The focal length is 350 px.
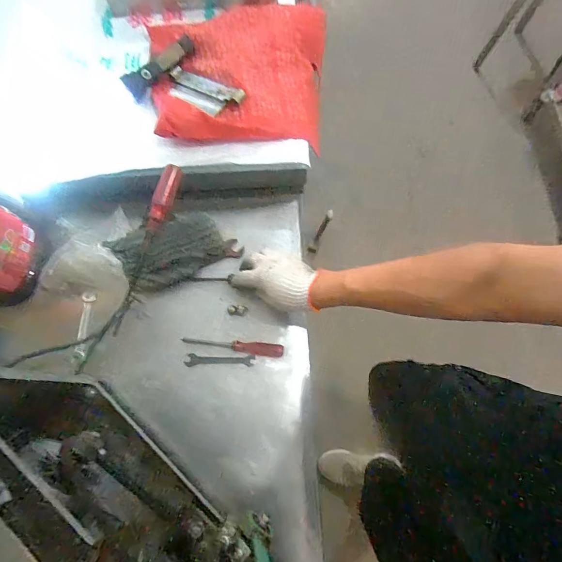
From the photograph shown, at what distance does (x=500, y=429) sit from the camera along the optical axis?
46.3 centimetres

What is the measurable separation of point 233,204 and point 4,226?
370 millimetres

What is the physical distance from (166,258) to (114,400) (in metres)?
0.241

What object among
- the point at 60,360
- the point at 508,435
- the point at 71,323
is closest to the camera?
the point at 508,435

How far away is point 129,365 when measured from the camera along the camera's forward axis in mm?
591

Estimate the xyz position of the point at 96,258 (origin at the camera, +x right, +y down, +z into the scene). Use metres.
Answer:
(-0.308, -0.038, 0.593)

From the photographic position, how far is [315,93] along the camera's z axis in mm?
705

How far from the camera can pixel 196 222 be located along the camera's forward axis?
2.080 feet

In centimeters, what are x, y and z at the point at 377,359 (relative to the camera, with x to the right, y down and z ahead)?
(24.6, 20.1, 90.8)

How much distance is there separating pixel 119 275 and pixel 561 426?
2.168 ft

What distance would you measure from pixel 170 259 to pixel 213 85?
0.324 meters

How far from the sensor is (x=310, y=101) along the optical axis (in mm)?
693

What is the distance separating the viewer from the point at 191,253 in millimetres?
630

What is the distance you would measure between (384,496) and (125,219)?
0.625 meters

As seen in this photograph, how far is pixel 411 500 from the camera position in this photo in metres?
0.474

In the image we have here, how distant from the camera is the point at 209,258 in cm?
63.8

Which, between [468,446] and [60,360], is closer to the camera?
[468,446]

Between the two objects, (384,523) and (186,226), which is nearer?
(384,523)

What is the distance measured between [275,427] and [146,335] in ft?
0.875

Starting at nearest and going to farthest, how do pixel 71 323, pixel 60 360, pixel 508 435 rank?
pixel 508 435 → pixel 60 360 → pixel 71 323

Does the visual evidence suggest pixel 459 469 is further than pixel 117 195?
No

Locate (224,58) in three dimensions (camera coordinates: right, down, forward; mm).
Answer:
(-105, -414, 660)

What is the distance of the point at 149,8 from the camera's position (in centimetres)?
72.9
